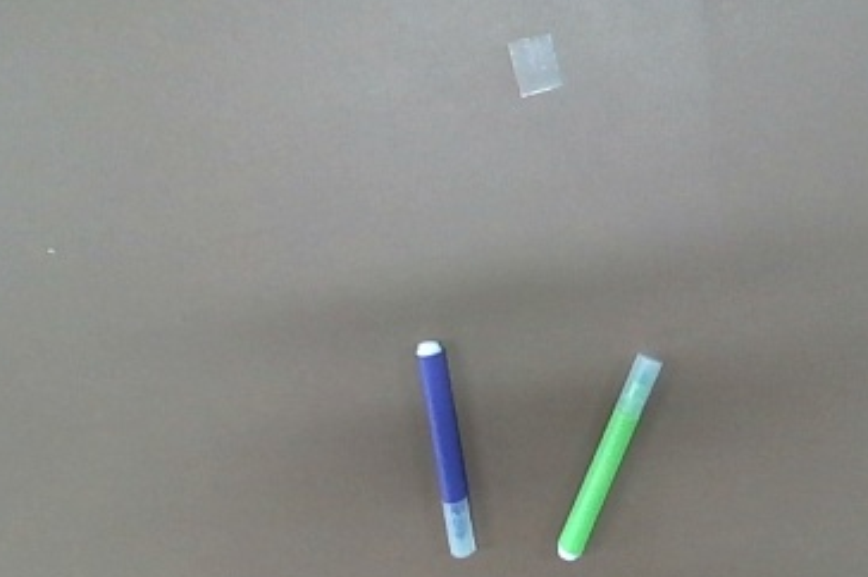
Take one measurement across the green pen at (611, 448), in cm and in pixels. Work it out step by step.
Real span ≈ 13.3 cm
Edges: (564, 559), (651, 357)
Span in the image = √((651 − 564)² + (559 − 357)²) = 220 px
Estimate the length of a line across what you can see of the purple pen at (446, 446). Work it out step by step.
Real span ≈ 13.7 cm
Edges: (428, 341), (465, 557)
Span in the image = √((465 − 428)² + (557 − 341)²) = 219 px
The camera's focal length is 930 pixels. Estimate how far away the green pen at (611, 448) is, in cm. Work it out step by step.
Depth = focal length × real span ÷ span in the image = 930 × 13.3 ÷ 220 = 56.2 cm
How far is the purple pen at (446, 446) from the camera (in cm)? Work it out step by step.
Depth = focal length × real span ÷ span in the image = 930 × 13.7 ÷ 219 = 58.2 cm
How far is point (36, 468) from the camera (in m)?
0.574
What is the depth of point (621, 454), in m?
0.541
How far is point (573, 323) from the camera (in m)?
0.537
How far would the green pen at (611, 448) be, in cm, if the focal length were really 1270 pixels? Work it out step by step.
Depth = focal length × real span ÷ span in the image = 1270 × 13.3 ÷ 220 = 76.8 cm
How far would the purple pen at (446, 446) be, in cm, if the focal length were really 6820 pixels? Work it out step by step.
Depth = focal length × real span ÷ span in the image = 6820 × 13.7 ÷ 219 = 426.6 cm
